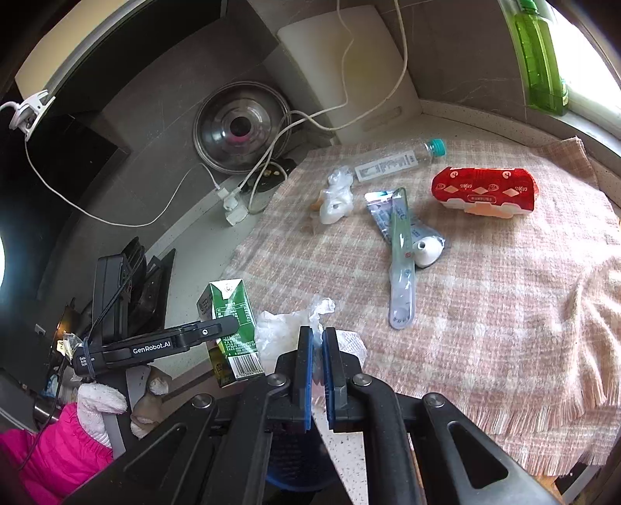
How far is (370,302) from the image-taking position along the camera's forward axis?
0.260 metres

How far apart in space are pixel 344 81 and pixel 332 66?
4.7cm

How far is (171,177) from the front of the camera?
640mm

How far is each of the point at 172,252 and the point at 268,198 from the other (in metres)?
0.380

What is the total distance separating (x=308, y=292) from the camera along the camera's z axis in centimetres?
31.8

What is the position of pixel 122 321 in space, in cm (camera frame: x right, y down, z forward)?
(-17.6, 4.8, 16.5)

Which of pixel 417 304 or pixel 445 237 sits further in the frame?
pixel 445 237

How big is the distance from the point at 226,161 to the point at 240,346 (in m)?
0.630

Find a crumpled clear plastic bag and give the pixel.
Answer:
(283, 330)

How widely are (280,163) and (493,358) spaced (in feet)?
2.151

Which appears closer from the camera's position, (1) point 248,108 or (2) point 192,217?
(1) point 248,108

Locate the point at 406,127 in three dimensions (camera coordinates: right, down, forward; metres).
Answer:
(0.239, -0.363, 0.500)

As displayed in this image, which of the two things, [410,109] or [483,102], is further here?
[410,109]

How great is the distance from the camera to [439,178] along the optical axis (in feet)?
0.837

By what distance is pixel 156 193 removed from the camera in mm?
645

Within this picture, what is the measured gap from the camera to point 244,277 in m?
0.396

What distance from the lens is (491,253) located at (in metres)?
0.211

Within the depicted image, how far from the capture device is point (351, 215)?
37.5 centimetres
